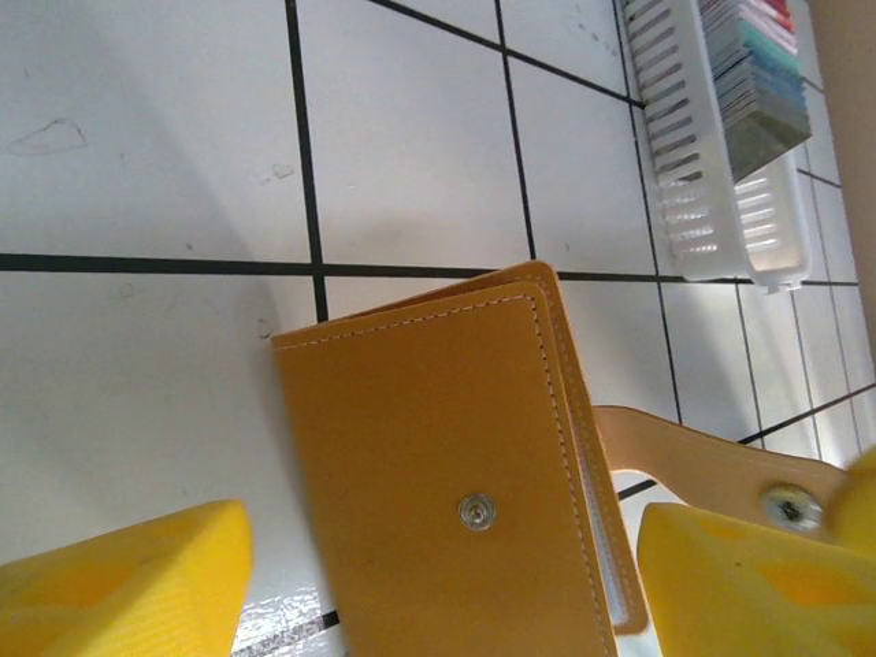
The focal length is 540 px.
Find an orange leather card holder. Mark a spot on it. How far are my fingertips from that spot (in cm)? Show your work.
Where the fingertips would meet: pixel (443, 528), depth ≈ 9.4 cm
Orange leather card holder: pixel (433, 400), depth ≈ 13.2 cm
Forward = object depth − fingertip depth = 13.2 − 9.4 = 3.8 cm
Right of the fingertips ≈ -0.2 cm
Down from the fingertips ≈ -1.7 cm
Total distance = √(forward² + right² + down²) = √(3.8² + (-0.2)² + (-1.7)²) = 4.2 cm
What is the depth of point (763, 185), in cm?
33.3
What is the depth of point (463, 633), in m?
0.139
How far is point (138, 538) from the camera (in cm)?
7.6
